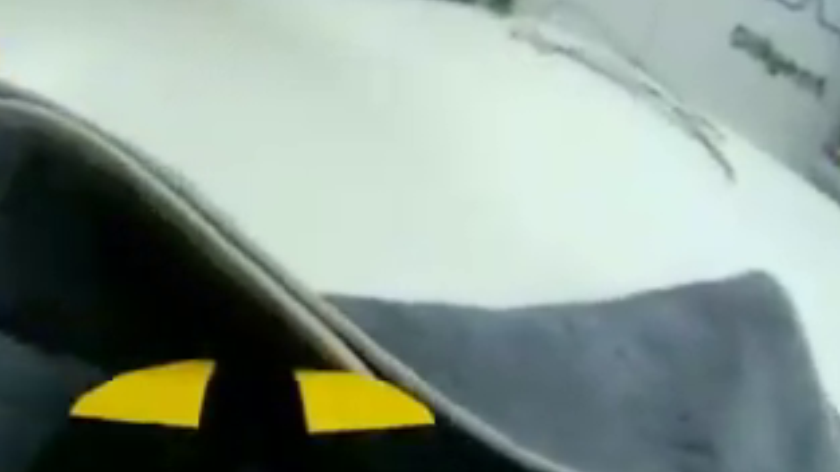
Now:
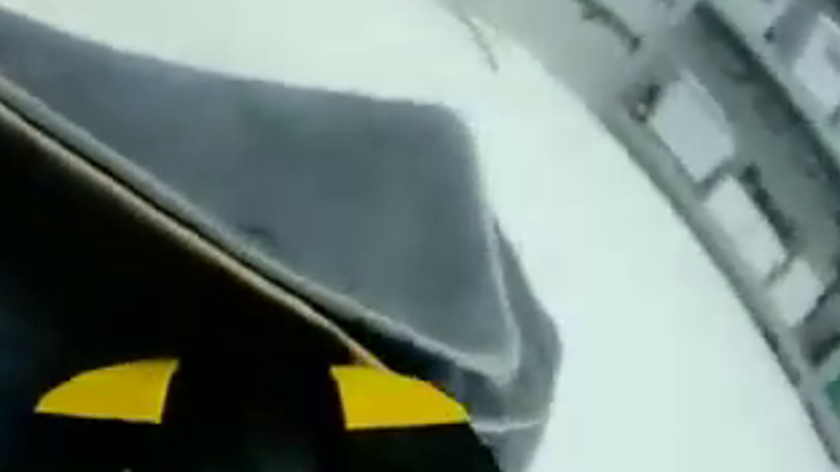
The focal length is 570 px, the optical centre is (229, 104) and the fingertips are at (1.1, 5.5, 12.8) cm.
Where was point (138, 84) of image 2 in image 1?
[540, 341]
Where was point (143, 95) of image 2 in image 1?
[548, 351]
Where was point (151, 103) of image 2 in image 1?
[557, 358]
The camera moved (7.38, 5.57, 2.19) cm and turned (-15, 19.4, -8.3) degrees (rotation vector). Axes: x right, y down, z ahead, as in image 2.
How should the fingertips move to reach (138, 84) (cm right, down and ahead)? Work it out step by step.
Match in image 1: (540, 341)
Lens distortion: too large to triangulate
Estimated depth ≈ 19.3 cm
Right of the camera = (x - centre x) * depth / focal length = (138 - 229) * 19.3 / 570 = -3.1 cm
Down from the camera = (y - centre y) * depth / focal length = (84 - 104) * 19.3 / 570 = -0.7 cm
Offset = (right, down, depth) - fingertips = (-3.1, -0.7, 19.3) - (1.1, 5.5, 12.8) = (-4.2, -6.2, 6.5) cm
If I closed now, would that point be between the fingertips? no
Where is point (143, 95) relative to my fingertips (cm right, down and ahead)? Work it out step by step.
Match in image 1: (548, 351)
Lens distortion: too large to triangulate
Estimated depth ≈ 19.0 cm
Right of the camera = (x - centre x) * depth / focal length = (143 - 229) * 19.0 / 570 = -2.9 cm
Down from the camera = (y - centre y) * depth / focal length = (95 - 104) * 19.0 / 570 = -0.3 cm
Offset = (right, down, depth) - fingertips = (-2.9, -0.3, 19.0) - (1.1, 5.5, 12.8) = (-4.0, -5.8, 6.2) cm
If I closed now, would that point be between the fingertips? no
